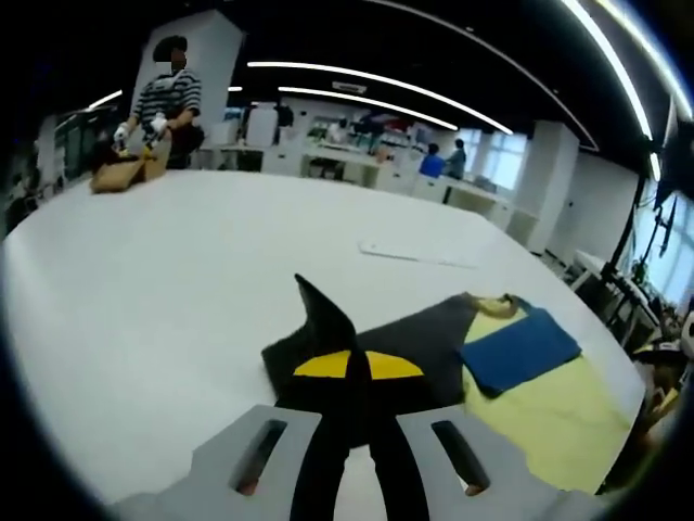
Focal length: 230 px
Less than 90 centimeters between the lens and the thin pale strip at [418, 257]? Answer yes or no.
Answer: yes
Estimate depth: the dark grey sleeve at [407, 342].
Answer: 26 centimeters
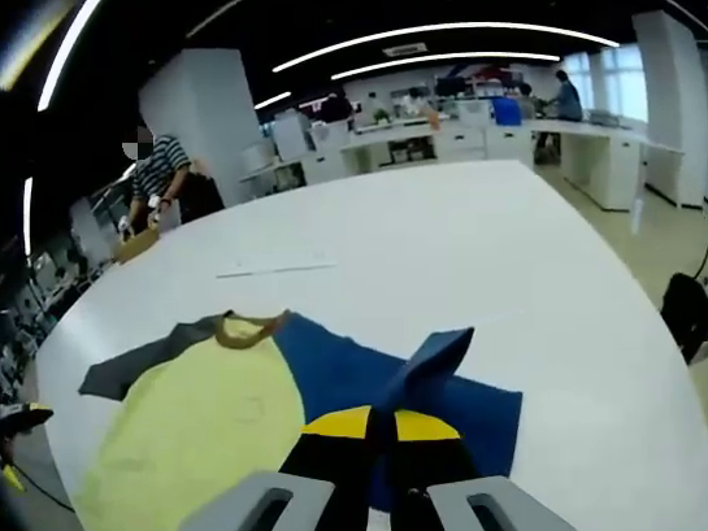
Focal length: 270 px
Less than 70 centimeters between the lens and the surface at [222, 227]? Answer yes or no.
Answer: no
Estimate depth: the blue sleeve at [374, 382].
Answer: 23 centimeters
